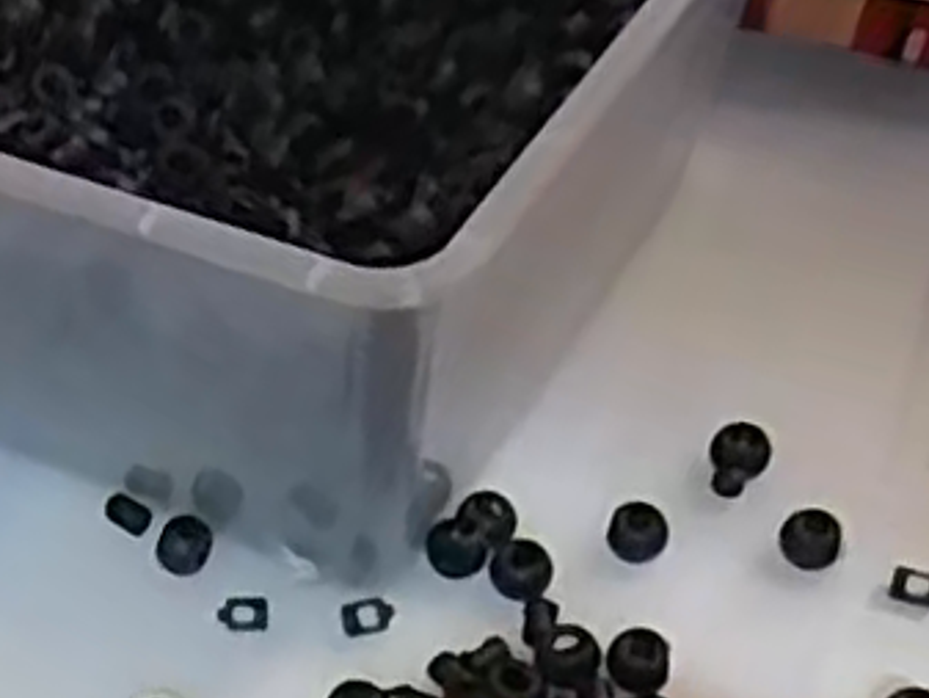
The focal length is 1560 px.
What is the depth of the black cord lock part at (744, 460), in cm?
48.1
